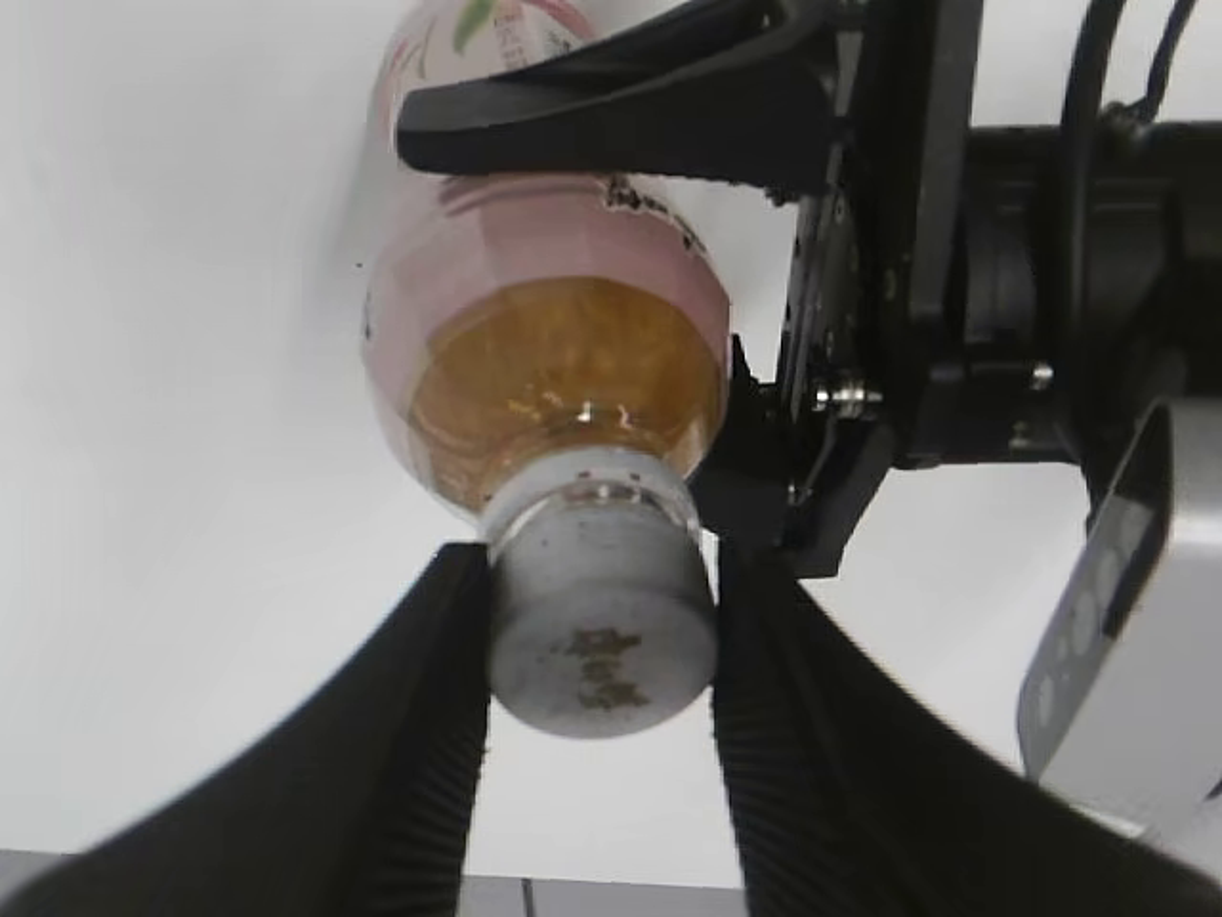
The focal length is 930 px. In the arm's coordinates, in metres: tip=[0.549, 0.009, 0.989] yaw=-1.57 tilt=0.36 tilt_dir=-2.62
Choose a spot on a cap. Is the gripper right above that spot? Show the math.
Cap: pixel (602, 650)
Spot straight below the gripper: (606, 620)
Error right in the picture ≈ -0.003 m
Error up in the picture ≈ 0.009 m (measured parallel to the ground, though from here the point appears below the landing spot)
Picture right, in the arm's axes = (cos(yaw), sin(yaw)) = (cos(-1.57), sin(-1.57)) = (0.001, -1.000)
Picture up, in the arm's axes = (-sin(yaw), cos(yaw)) = (1.000, 0.001)
Move = error right · picture right + error up · picture up = -0.003 · (0.001, -1.000) + 0.009 · (1.000, 0.001) = (0.009, 0.003) m
Goal = tip + move = (0.549, 0.009) + (0.009, 0.003) = (0.558, 0.012) m
Distance to move = √(0.009² + 0.003²) = 0.009 m
Lined up (within 0.02 m)? 0.009 < 0.02, so yes
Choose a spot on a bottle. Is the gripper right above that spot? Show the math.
Bottle: pixel (556, 363)
Spot straight below the gripper: (606, 620)
Error right in the picture ≈ -0.002 m
Error up in the picture ≈ 0.018 m
Picture right, in the arm's axes = (cos(yaw), sin(yaw)) = (cos(-1.57), sin(-1.57)) = (0.001, -1.000)
Picture up, in the arm's axes = (-sin(yaw), cos(yaw)) = (1.000, 0.001)
Move = error right · picture right + error up · picture up = -0.002 · (0.001, -1.000) + 0.018 · (1.000, 0.001) = (0.018, 0.002) m
Goal = tip + move = (0.549, 0.009) + (0.018, 0.002) = (0.567, 0.011) m
Distance to move = √(0.018² + 0.002²) = 0.018 m
Lined up (within 0.02 m)? 0.018 < 0.02, so yes
